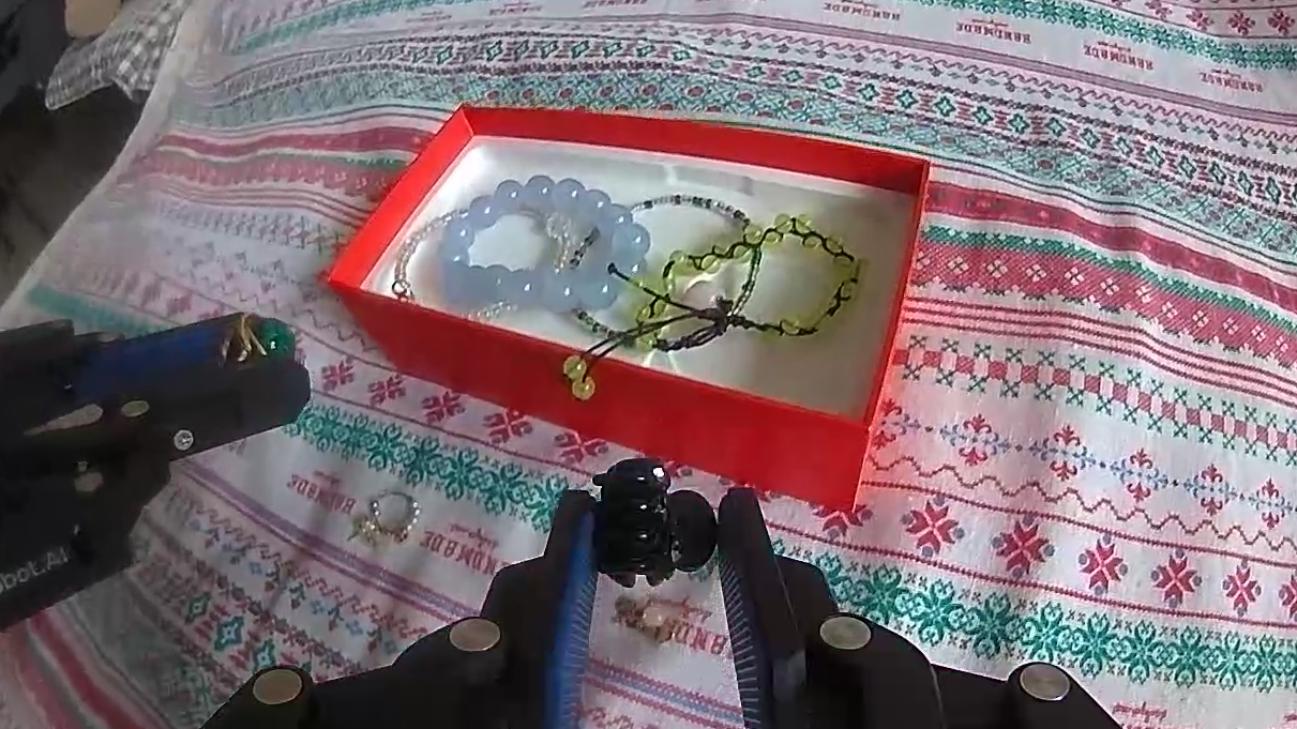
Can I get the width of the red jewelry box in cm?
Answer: approx. 10.9 centimetres
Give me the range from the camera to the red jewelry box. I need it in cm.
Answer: approx. 16.7 centimetres
